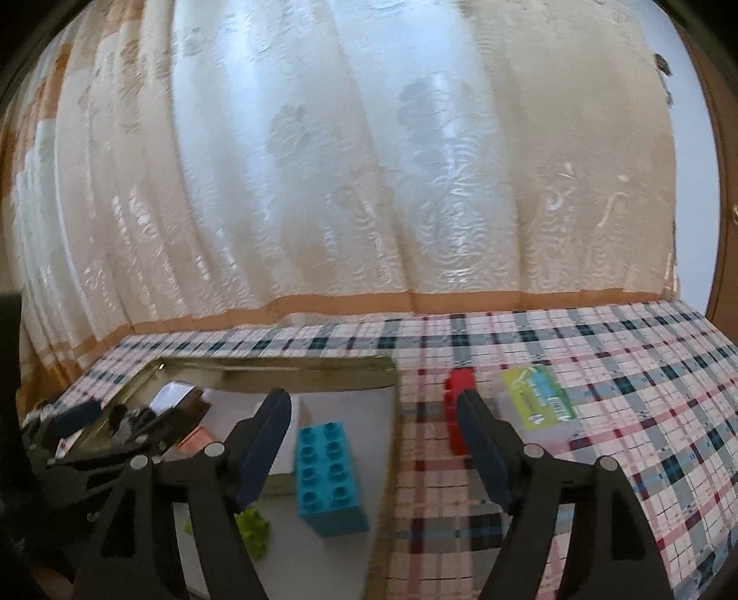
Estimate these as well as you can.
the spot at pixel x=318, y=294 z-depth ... 0.40 m.
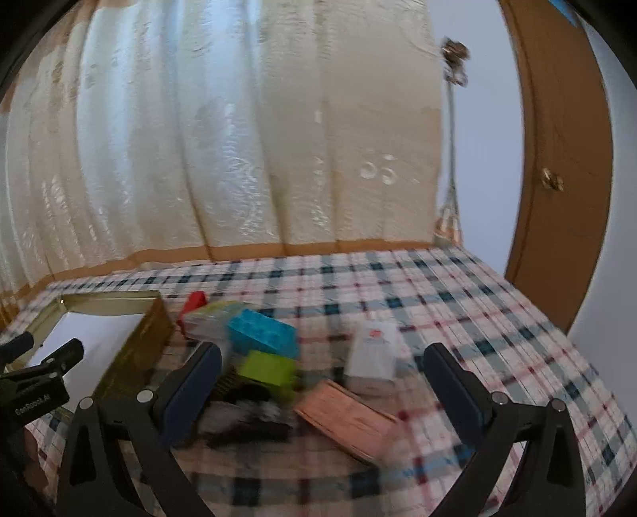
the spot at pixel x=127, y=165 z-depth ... 0.35 m.
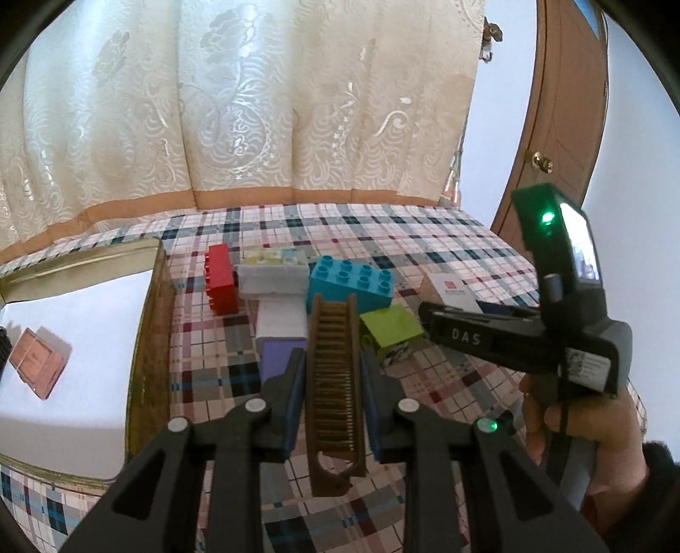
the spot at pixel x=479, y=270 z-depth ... 0.32 m.
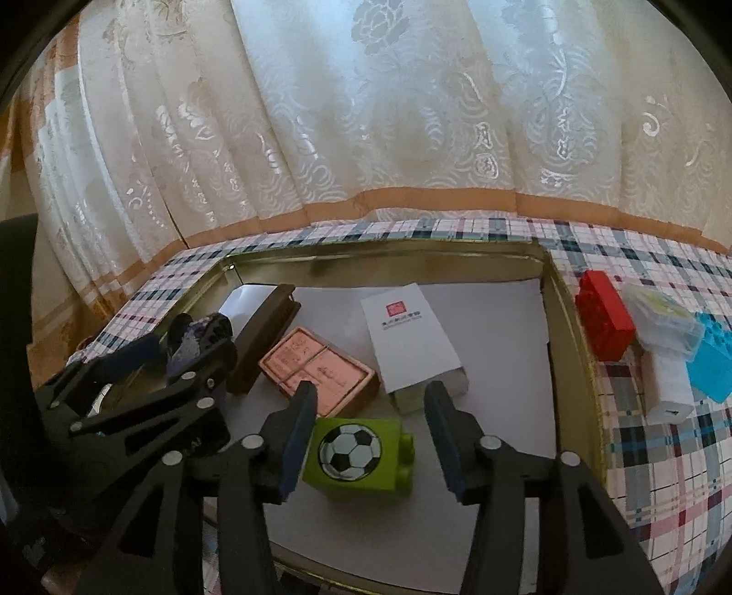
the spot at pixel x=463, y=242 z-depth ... 0.18 m.
